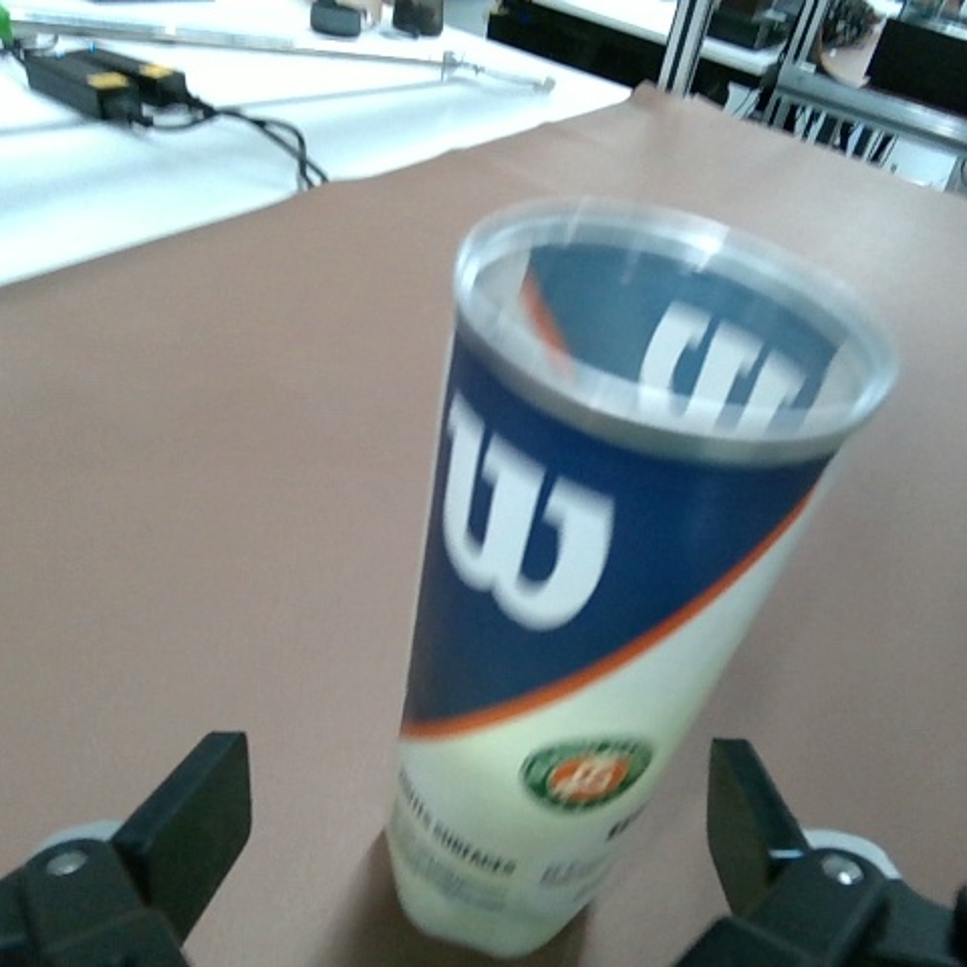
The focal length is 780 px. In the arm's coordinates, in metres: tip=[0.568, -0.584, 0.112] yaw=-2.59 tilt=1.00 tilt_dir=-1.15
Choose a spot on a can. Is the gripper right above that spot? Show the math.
Can: pixel (613, 544)
Spot straight below the gripper: (481, 787)
Offset right in the picture: about 0.010 m
Offset up in the picture: about 0.002 m
Picture right, in the arm's axes = (cos(yaw), sin(yaw)) = (cos(-2.59), sin(-2.59)) = (-0.852, -0.524)
Picture up, in the arm's axes = (-sin(yaw), cos(yaw)) = (0.524, -0.852)
Move = offset right * picture right + offset up * picture up = 0.010 * (-0.852, -0.524) + 0.002 * (0.524, -0.852) = (-0.007, -0.007) m
Goal = tip + move = (0.568, -0.584) + (-0.007, -0.007) = (0.561, -0.591) m
Length of the move = sqrt((-0.007)^2 + (-0.007)^2) = 0.010 m
Lined up (within 0.02 m)? 0.010 < 0.02, so yes
